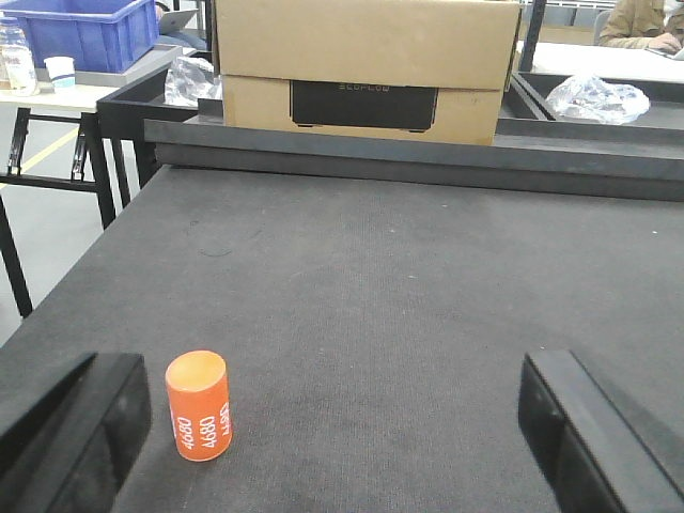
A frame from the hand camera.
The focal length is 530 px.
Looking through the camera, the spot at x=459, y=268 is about 67.9 cm away.
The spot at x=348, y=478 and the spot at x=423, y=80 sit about 61.2 cm from each other.
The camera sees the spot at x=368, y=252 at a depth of 70.2 cm.
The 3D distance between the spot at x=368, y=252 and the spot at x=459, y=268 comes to 11.8 cm.
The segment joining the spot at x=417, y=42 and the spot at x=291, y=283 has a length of 42.6 cm.
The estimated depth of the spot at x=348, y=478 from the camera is 41.6 cm.
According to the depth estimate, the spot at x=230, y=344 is 54.0 cm from the camera.
